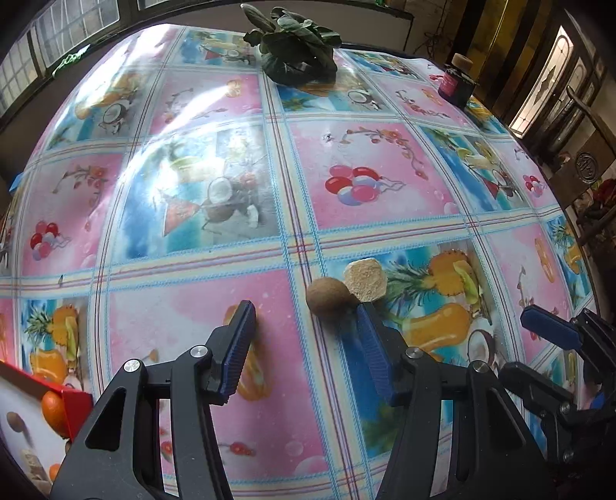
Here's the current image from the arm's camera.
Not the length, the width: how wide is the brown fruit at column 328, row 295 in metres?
Roughly 0.022m.
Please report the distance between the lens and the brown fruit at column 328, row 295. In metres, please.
Roughly 0.116m.
